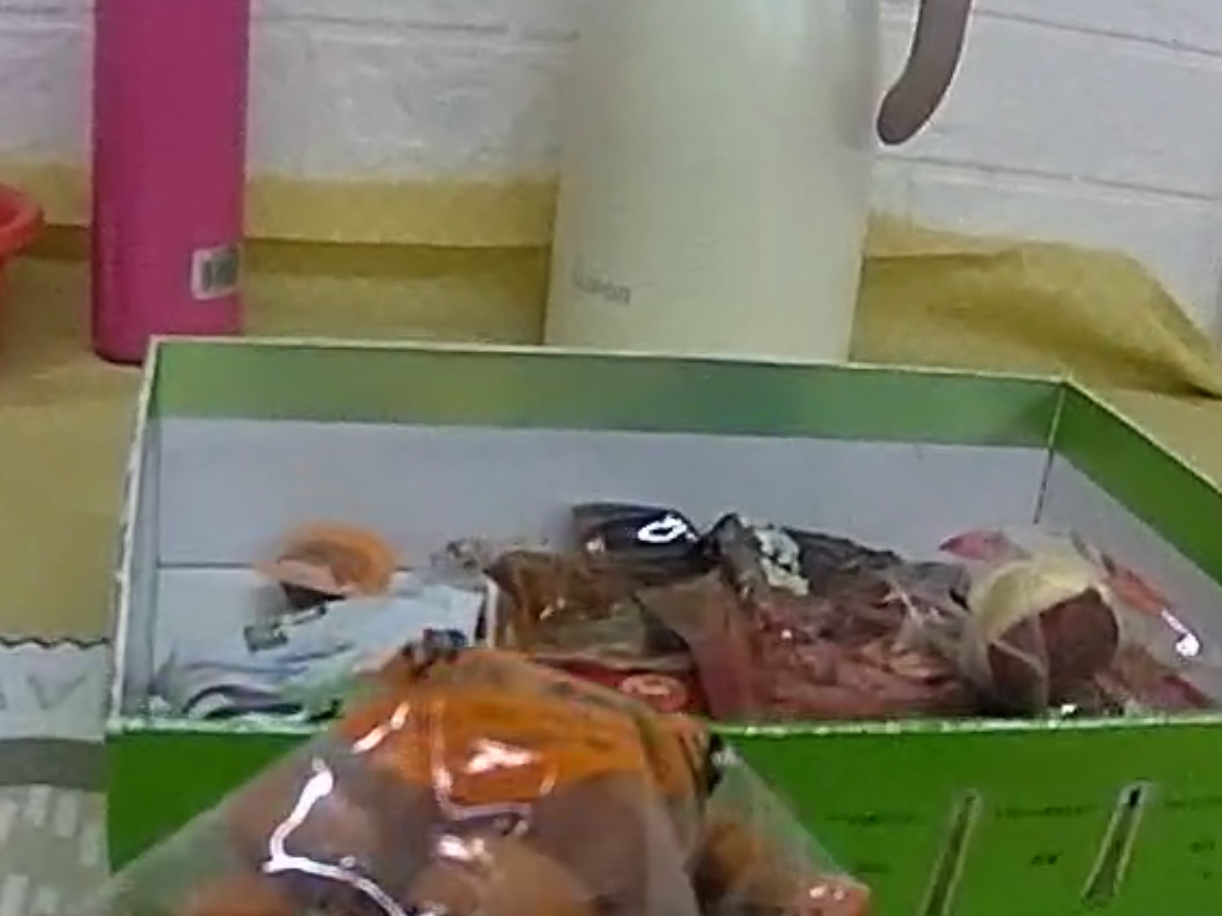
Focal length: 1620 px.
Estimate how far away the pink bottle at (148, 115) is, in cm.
65.4
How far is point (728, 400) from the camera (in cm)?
46.1
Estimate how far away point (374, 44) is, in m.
0.70
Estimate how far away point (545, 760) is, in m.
0.14
